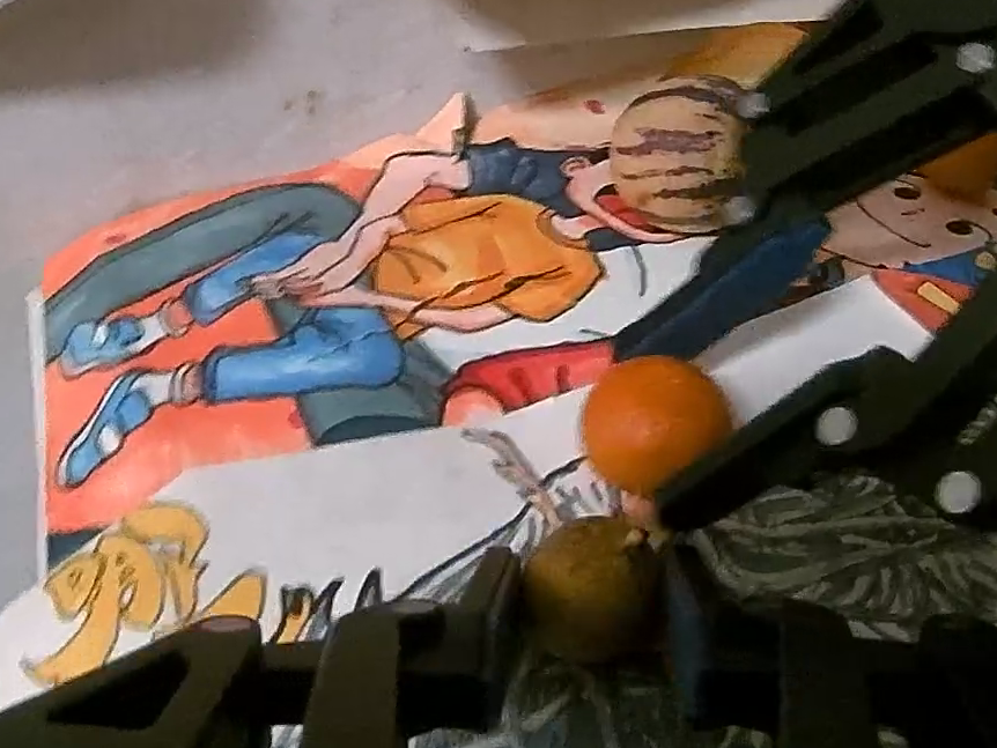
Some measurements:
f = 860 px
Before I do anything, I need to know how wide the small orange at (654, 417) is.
About 3.1 cm
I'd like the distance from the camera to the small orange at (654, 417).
About 18.1 cm
